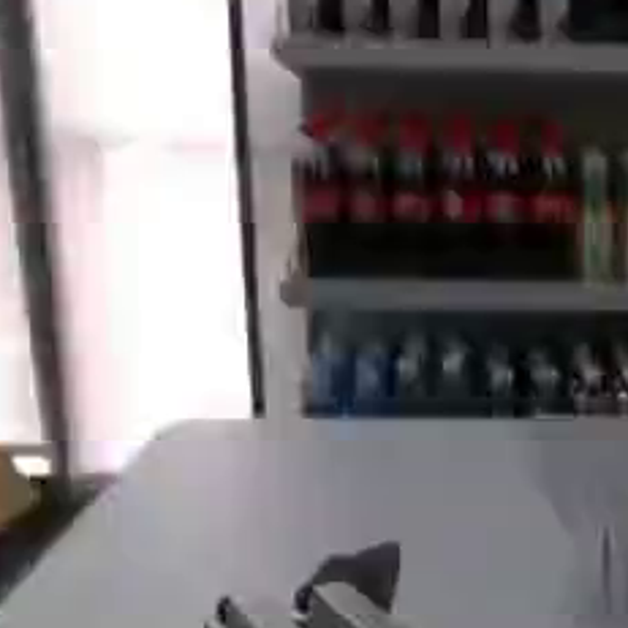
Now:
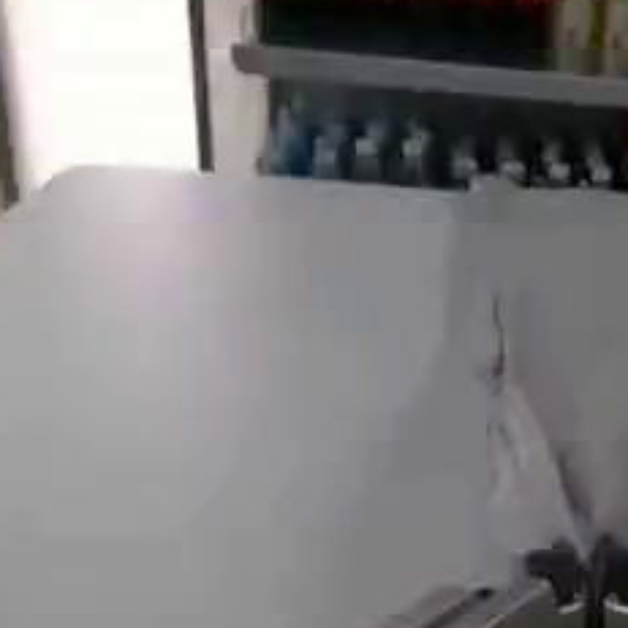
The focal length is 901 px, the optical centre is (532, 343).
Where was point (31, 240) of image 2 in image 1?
[142, 500]
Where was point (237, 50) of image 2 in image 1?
[284, 286]
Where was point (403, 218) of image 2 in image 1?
[479, 450]
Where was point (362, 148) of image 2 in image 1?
[404, 366]
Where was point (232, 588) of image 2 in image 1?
out of view
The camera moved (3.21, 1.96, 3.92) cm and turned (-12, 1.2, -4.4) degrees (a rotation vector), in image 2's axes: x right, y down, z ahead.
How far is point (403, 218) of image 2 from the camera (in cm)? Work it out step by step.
Match in image 1: (479, 450)
Lens distortion: small
Corrected for the turn = (479, 450) rotated by (12, -1.2, 4.4) degrees = (459, 256)
Shift in x = 459 - 403 = 56 px
Pixels from centre = 459 - 532 = -73 px
Depth = (focal length * move right - pixels from centre * move ahead) / shift = (901 * 3.21 - (-73) * 3.92) / 56 = (2892.21 - (-286.16)) / 56 = 3178.37 / 56 = 56.8 cm
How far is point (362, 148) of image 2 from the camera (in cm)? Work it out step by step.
Match in image 1: (404, 366)
Lens distortion: small
Corrected for the turn = (404, 366) rotated by (12, -1.2, 4.4) degrees = (388, 164)
Shift in x = 388 - 362 = 26 px
Pixels from centre = 388 - 532 = -144 px
Depth = (focal length * move right - pixels from centre * move ahead) / shift = (901 * 3.21 - (-144) * 3.92) / 26 = (2892.21 - (-564.48)) / 26 = 3456.69 / 26 = 132.9 cm
